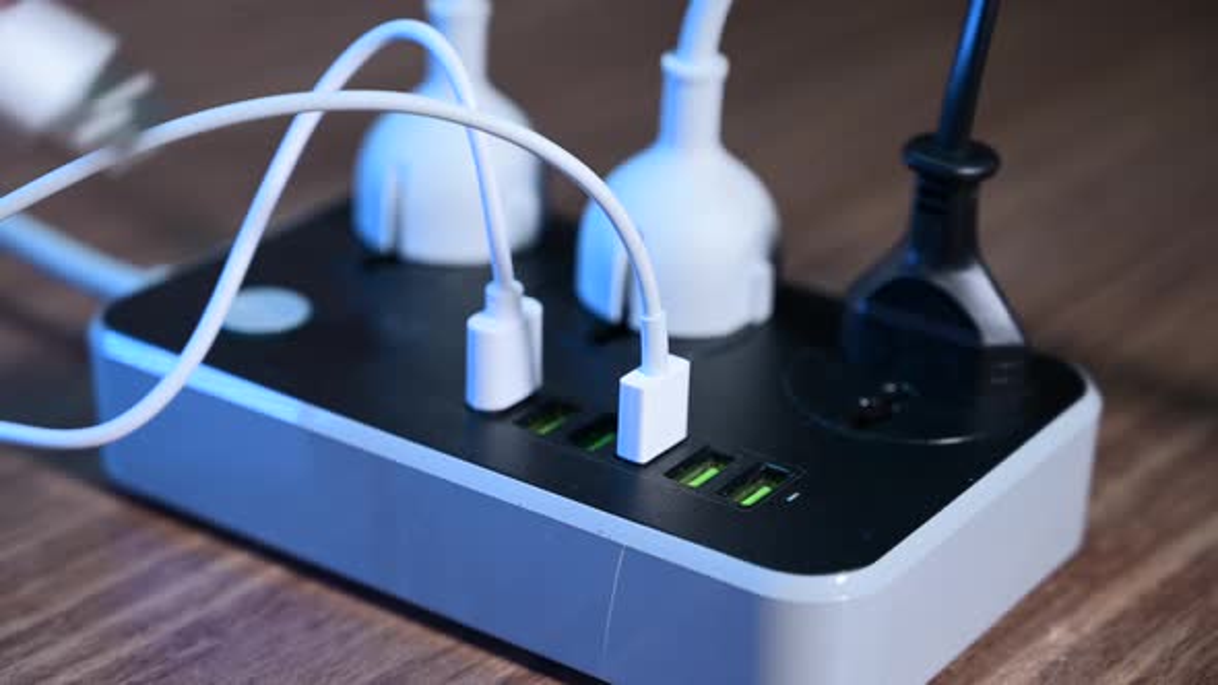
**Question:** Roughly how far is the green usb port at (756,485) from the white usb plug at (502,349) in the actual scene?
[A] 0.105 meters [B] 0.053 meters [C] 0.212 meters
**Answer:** B

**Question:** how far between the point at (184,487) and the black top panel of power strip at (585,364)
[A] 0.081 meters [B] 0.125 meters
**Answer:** A

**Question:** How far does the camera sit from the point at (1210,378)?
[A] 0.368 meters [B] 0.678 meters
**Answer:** B

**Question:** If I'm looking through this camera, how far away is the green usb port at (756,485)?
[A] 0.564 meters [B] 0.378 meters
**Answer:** A

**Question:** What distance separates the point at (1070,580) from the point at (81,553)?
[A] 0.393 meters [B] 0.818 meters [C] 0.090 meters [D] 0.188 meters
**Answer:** D

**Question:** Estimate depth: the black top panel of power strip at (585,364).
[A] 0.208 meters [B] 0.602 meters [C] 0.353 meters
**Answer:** B

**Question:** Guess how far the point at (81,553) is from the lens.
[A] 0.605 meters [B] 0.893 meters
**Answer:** A

